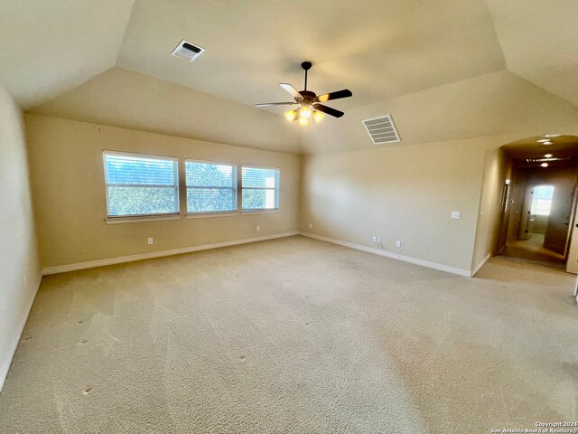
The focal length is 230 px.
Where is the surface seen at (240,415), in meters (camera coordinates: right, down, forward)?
(-0.31, 1.29, 1.49)

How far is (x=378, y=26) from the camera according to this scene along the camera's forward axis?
222 cm

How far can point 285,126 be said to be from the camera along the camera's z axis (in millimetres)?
5469

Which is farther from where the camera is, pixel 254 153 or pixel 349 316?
pixel 254 153

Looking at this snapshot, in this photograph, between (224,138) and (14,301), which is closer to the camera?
(14,301)

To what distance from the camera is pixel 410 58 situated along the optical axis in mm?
2703

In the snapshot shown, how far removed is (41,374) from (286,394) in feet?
6.23

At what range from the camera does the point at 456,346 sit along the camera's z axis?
224 centimetres

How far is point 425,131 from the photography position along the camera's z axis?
424cm

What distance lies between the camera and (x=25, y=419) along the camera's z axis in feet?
4.70

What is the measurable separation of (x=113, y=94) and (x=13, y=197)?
1964 millimetres

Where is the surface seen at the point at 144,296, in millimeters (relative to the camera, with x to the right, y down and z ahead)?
(-1945, 1060, 3076)

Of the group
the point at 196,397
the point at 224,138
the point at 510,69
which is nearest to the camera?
the point at 196,397

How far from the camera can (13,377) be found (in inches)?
68.5

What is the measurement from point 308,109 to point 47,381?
349 centimetres

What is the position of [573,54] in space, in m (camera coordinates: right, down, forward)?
(2.58, -1.47, 2.08)

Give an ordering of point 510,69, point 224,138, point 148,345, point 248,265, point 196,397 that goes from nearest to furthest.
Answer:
point 196,397 → point 148,345 → point 510,69 → point 248,265 → point 224,138

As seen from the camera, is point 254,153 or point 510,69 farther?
point 254,153

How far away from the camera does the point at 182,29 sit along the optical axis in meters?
2.35

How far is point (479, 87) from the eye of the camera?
3.12 metres

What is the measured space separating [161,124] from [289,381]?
4571 mm

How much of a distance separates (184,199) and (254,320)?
339 centimetres

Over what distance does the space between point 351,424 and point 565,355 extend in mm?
2312
